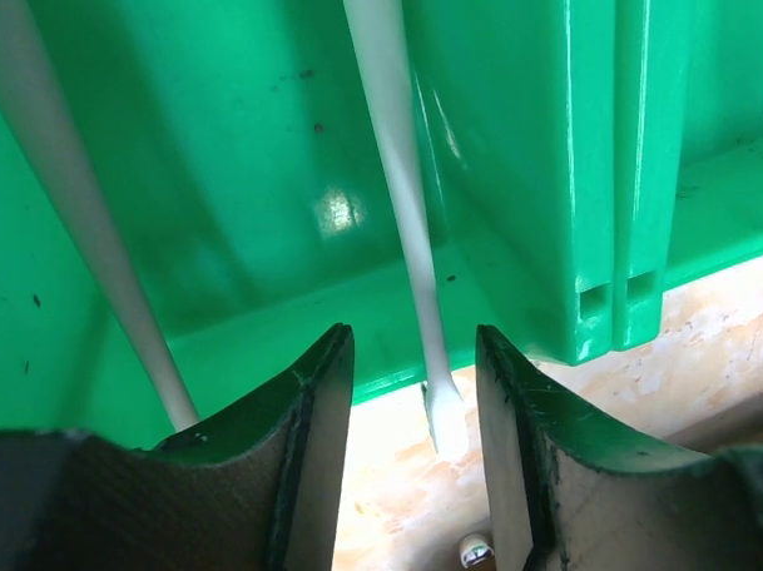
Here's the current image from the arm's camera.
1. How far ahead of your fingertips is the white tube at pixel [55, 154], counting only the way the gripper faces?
Roughly 0.3 inches ahead of the tips.
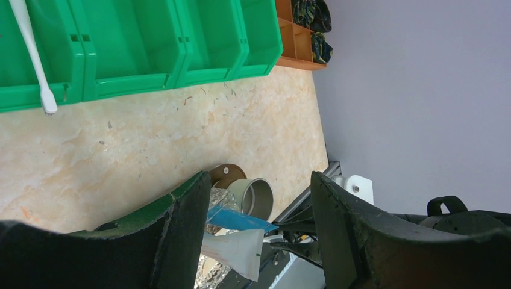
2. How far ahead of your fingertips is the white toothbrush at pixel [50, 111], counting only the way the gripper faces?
Roughly 4.0 inches ahead of the tips.
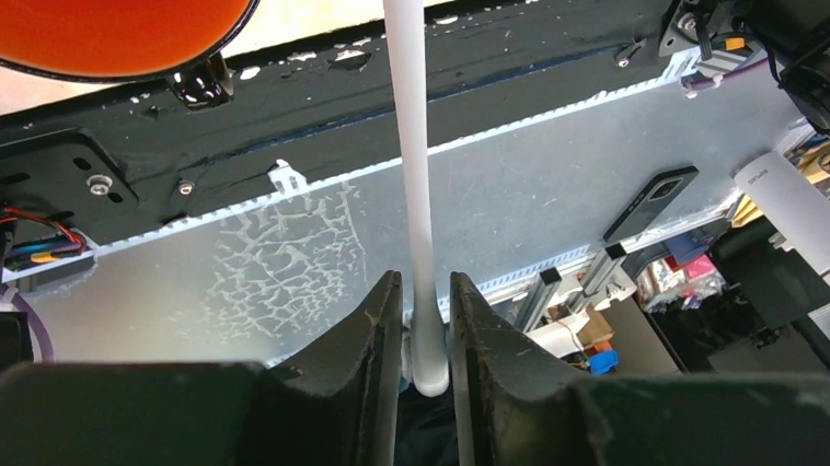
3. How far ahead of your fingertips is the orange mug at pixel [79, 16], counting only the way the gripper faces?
Roughly 1.7 inches ahead of the tips.
